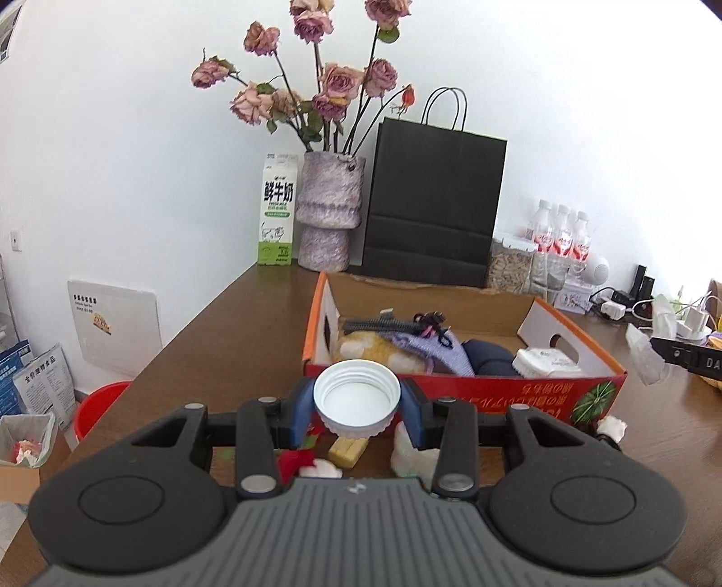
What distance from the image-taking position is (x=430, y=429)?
9.7 centimetres

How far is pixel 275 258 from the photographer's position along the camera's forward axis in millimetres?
696

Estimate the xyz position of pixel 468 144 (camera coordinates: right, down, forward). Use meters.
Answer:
(0.217, -0.310, 0.588)

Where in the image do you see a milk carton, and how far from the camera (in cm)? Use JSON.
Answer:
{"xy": [277, 211], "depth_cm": 66.1}

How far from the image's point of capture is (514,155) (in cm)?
67.7

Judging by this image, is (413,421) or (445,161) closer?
(413,421)

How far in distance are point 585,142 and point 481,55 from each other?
34.1 centimetres

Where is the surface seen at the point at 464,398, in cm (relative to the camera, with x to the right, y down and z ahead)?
(8.6, 7.8, 25.6)

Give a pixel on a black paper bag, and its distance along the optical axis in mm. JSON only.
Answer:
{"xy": [432, 203], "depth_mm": 631}

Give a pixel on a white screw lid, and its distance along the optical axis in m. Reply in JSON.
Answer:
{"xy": [356, 398], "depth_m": 0.132}

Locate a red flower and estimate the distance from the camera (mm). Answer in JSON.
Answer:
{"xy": [293, 460], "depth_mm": 205}

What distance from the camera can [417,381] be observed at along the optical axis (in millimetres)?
245

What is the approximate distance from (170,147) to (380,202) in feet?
1.84

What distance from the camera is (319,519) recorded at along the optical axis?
49mm

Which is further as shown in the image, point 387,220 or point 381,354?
point 387,220

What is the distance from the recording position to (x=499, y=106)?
636mm

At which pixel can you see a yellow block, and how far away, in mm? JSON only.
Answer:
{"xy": [347, 449], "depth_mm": 243}

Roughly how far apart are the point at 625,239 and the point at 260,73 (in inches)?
41.54

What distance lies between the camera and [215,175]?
2.375 feet

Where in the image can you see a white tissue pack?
(546,361)

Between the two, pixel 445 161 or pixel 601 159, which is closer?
pixel 445 161

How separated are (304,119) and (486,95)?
0.42 metres

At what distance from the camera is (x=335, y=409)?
0.13 meters
